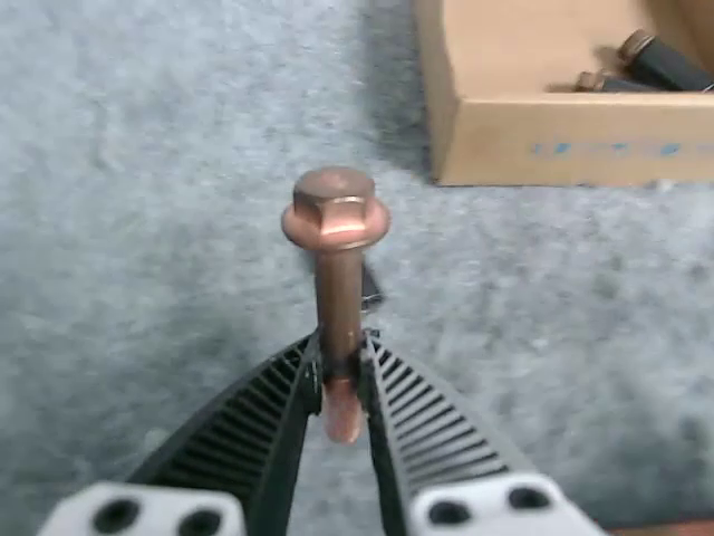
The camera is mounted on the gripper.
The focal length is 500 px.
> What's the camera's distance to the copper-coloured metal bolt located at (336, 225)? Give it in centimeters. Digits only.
9.4
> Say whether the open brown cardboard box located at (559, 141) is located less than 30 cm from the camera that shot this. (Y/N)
Y
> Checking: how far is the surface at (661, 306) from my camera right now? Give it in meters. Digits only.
0.197
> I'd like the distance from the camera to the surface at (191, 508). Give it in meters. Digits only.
0.071
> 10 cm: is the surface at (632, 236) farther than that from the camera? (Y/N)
Y
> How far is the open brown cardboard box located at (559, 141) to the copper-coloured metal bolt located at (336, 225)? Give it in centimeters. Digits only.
13.5
